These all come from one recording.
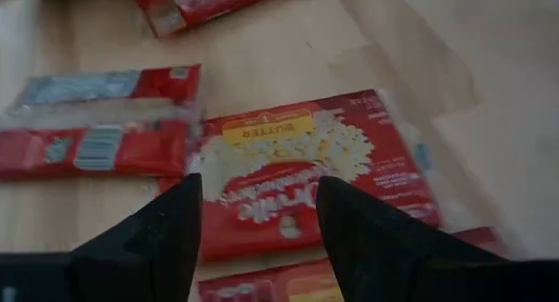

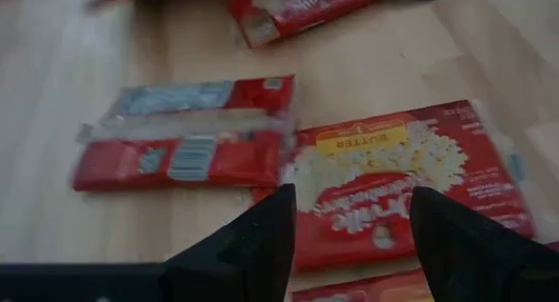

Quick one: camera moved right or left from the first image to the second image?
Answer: Left
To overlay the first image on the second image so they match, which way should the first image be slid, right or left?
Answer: Right
